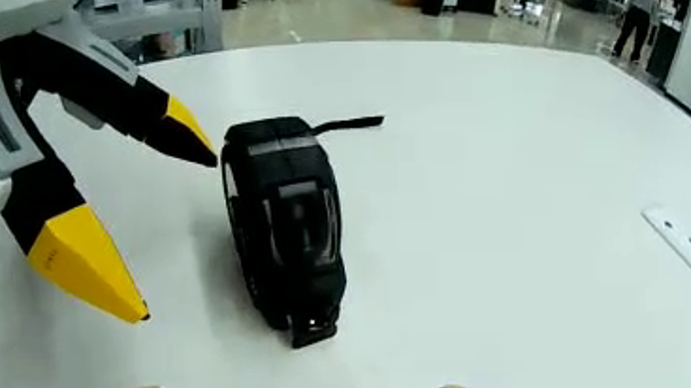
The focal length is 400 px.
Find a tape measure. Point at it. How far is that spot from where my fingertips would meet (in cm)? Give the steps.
Where the fingertips would meet: pixel (319, 387), depth ~ 12.5 cm
Tape measure: pixel (285, 221), depth ~ 16.8 cm
Ahead = object depth - fingertip depth = 16.8 - 12.5 = 4.3 cm
Right of the fingertips ~ -1.3 cm
Down from the fingertips ~ -5.5 cm
Straight-line distance = sqrt(ahead**2 + right**2 + down**2) = sqrt(4.3**2 + (-1.3)**2 + (-5.5)**2) = 7.1 cm
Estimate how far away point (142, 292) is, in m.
0.207
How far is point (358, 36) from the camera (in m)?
2.967
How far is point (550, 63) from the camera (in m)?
0.624
